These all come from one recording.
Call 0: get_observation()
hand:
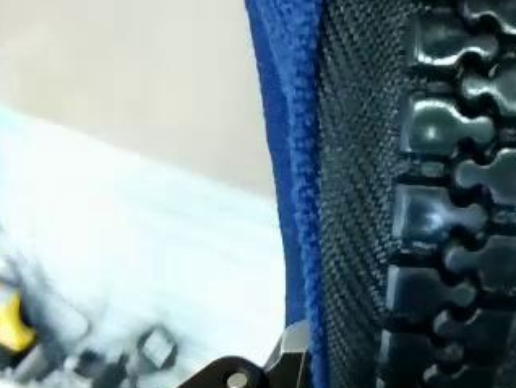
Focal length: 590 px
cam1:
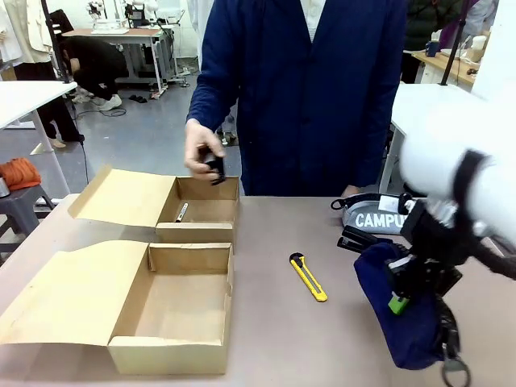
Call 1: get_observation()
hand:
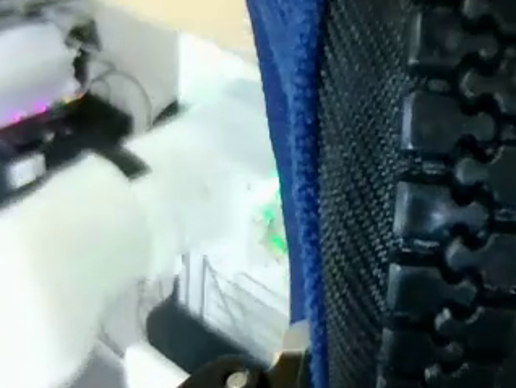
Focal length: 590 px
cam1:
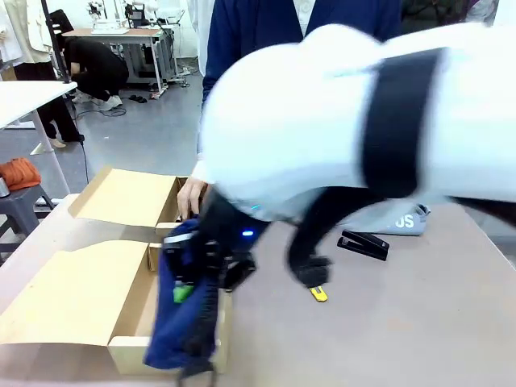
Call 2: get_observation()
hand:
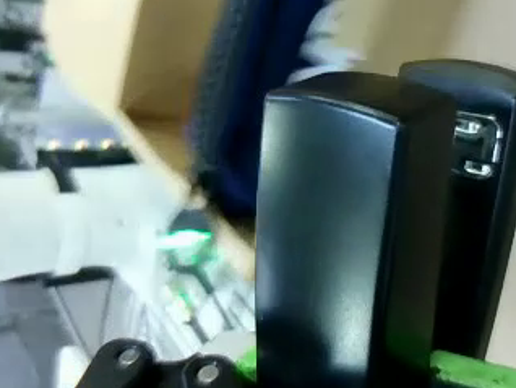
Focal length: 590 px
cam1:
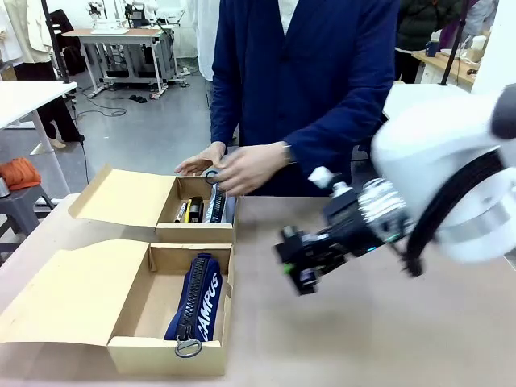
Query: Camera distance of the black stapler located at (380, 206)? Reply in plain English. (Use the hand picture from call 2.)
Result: Close to 8.7 cm.
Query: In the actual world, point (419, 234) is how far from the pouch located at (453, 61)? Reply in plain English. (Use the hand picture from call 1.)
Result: Estimated: 1.9 cm.
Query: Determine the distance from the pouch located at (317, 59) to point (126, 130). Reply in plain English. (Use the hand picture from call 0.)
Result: Roughly 28.4 cm in a straight line.
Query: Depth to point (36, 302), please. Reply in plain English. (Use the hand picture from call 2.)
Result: 359.0 cm or so.
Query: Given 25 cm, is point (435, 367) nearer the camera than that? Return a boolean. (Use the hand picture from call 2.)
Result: True
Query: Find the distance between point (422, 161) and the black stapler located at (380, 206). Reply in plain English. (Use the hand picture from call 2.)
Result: Roughly 1.0 cm in a straight line.
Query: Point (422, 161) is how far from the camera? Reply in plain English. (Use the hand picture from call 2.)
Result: Approximately 8.8 cm.
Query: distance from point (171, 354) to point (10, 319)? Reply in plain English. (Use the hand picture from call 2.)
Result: Straight line: 313.6 cm.
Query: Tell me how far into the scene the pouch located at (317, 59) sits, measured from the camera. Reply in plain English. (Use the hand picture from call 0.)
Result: The pouch located at (317, 59) sits about 6.1 cm away.
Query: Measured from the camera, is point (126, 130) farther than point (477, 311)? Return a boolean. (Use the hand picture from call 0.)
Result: True
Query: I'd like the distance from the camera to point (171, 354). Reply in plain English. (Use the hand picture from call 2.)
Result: About 84.7 cm from the camera.
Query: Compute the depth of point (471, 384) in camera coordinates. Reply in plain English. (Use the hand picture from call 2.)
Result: Estimated at 10.1 cm.
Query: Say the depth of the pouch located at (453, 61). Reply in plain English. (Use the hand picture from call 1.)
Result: Looks like 5.6 cm.
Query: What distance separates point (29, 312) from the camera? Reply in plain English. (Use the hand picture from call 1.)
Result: I'd say 35.2 cm.
